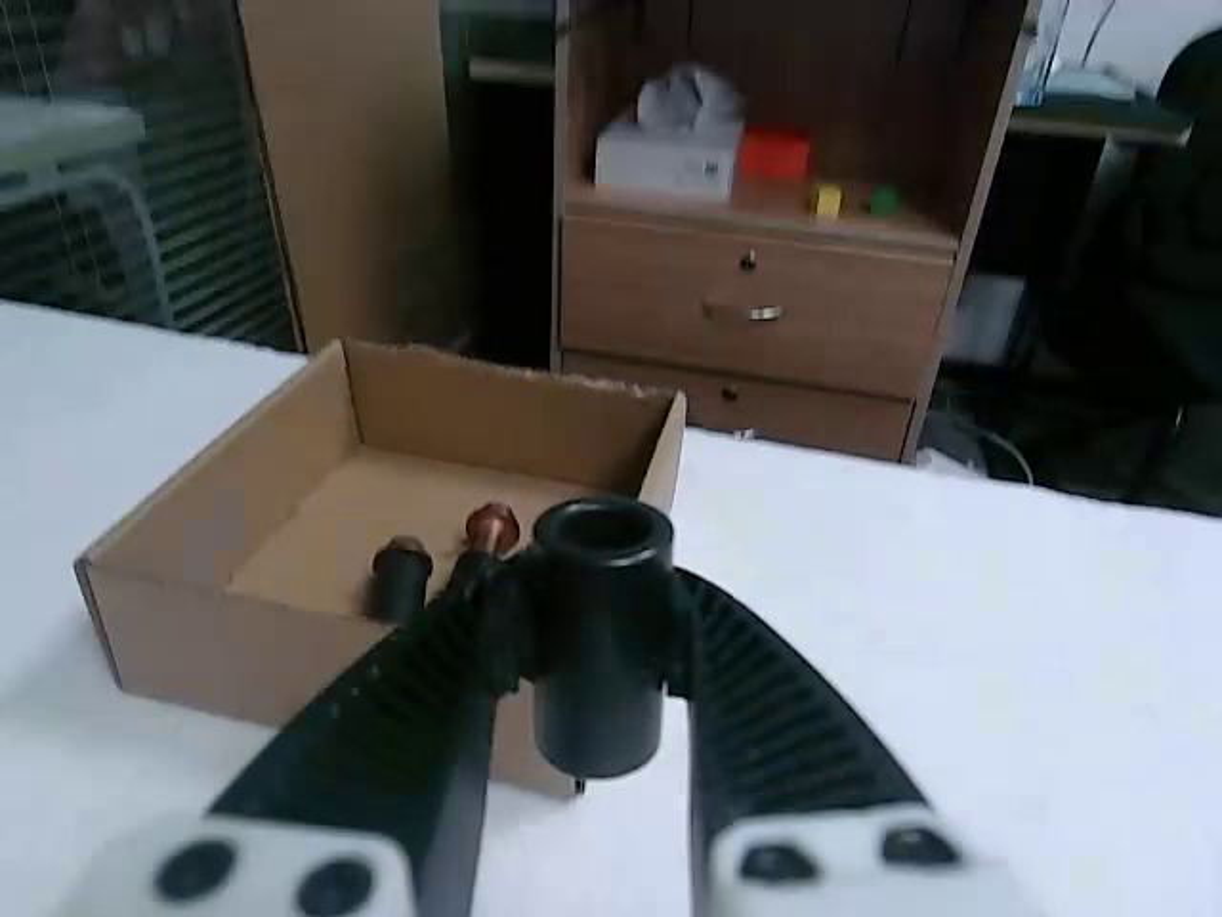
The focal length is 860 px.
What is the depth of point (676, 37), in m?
1.223
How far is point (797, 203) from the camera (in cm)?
112.7
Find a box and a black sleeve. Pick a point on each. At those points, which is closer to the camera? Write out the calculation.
Box: at (191, 553), depth ≈ 28.5 cm
Black sleeve: at (600, 660), depth ≈ 12.0 cm
Depths: 12.0 < 28.5
Closer to the camera: black sleeve
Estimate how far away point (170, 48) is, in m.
0.951
